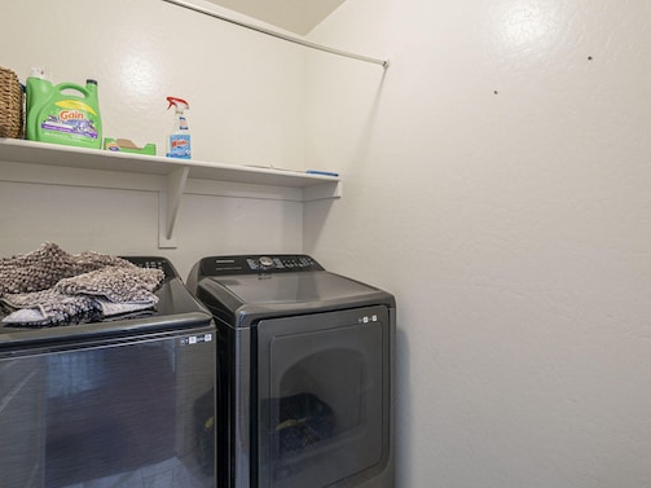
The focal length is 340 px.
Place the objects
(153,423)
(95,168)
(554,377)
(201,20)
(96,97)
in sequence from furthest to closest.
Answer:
(201,20), (95,168), (96,97), (554,377), (153,423)

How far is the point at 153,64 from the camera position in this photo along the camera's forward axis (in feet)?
5.65

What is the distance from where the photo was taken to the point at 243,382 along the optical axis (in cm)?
108

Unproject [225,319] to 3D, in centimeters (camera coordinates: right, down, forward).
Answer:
(-34, 26, 116)

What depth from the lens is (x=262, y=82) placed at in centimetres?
209

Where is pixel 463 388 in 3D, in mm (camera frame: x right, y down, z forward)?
(527, 552, 1323)

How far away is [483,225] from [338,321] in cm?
64

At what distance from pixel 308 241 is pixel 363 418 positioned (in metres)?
1.12

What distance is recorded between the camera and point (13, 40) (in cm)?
141

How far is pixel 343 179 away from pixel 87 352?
1.43m

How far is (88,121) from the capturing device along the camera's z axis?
129 centimetres

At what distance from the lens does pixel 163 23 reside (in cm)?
175

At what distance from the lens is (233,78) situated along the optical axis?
1.99 m

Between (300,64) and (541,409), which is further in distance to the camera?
(300,64)

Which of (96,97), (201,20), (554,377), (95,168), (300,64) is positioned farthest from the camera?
(300,64)

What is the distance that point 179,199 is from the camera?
1585 mm

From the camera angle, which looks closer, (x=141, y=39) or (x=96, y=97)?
(x=96, y=97)

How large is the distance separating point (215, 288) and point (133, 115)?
1.03m

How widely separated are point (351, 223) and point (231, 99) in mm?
1035

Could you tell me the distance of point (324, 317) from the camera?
1238 millimetres

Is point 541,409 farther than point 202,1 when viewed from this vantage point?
No

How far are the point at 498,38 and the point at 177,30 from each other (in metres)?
1.59

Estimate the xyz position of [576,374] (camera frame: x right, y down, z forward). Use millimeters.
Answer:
(740, 384, 1029)
